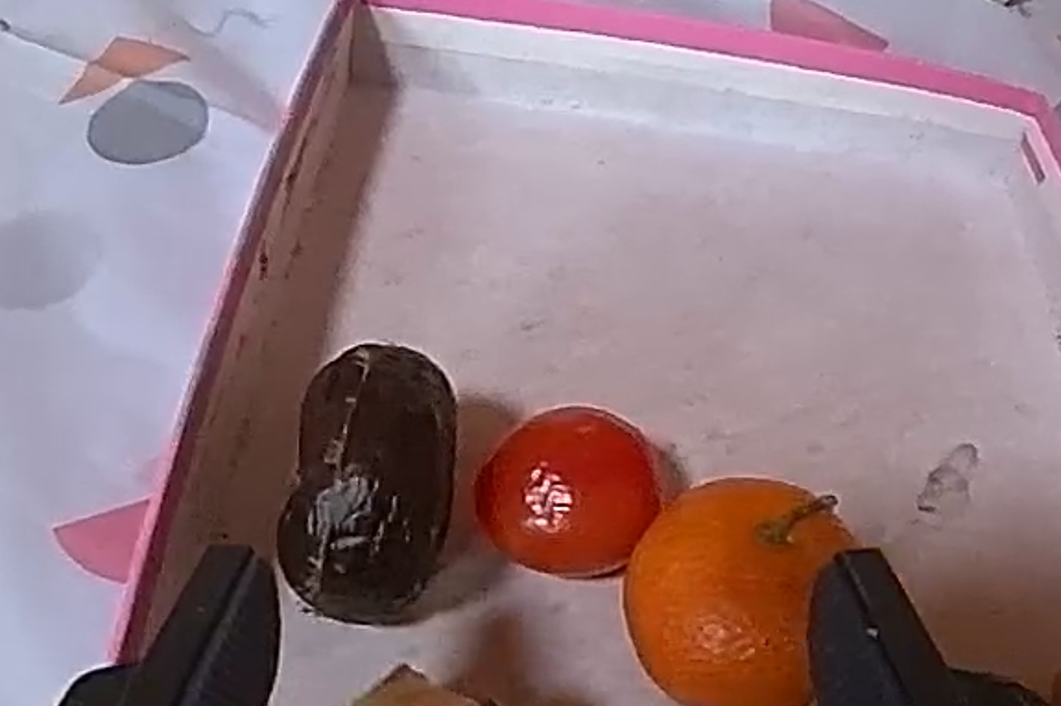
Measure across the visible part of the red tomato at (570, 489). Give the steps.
Actual size: about 2.9 cm
Endpoints: (520, 566), (618, 417)
Size in the image = sqrt((618 - 520)^2 + (566 - 417)^2) = 178 px
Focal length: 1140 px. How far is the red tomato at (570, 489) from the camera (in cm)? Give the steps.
Distance from the camera = focal length * actual size / size in the image = 1140 * 2.9 / 178 = 18.6 cm
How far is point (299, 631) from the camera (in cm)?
17.5
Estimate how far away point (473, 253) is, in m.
0.25
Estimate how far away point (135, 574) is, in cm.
15.2
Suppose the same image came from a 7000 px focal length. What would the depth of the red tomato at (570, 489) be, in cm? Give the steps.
Distance from the camera = focal length * actual size / size in the image = 7000 * 2.9 / 178 = 114.0 cm
